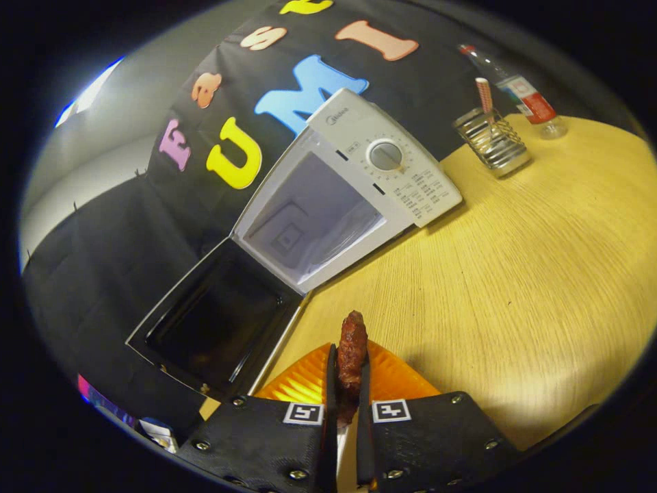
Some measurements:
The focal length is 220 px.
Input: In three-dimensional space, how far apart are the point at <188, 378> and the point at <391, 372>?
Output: About 0.329 m.
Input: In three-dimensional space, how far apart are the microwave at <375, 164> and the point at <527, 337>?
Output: About 0.242 m.
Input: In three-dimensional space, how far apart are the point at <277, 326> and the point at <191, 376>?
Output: About 0.201 m.
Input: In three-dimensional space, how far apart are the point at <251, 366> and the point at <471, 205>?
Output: About 0.440 m.
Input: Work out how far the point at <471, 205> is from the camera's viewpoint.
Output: About 0.239 m.
